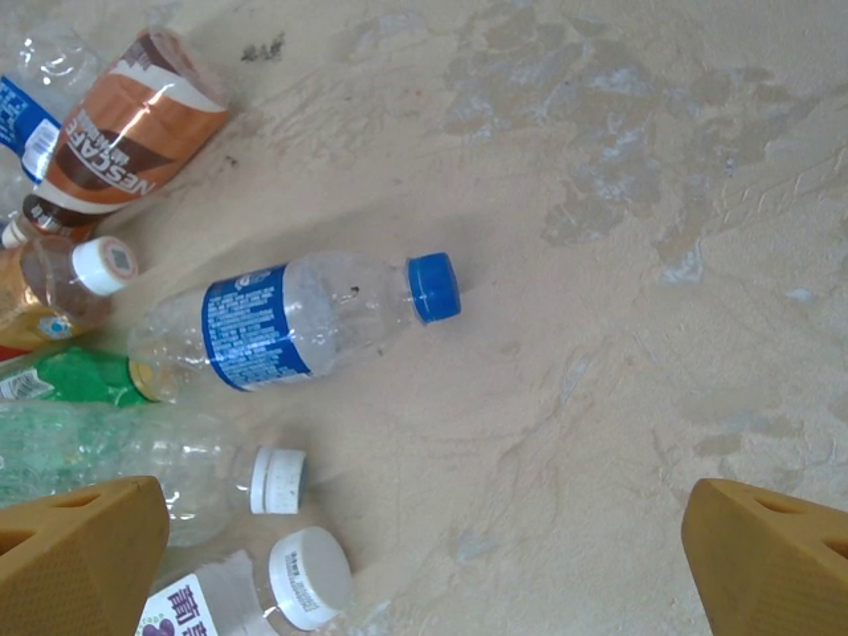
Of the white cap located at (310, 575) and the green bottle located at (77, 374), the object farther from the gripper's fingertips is the green bottle.
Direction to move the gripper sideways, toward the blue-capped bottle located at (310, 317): left.
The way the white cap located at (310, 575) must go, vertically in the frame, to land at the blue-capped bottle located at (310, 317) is up.
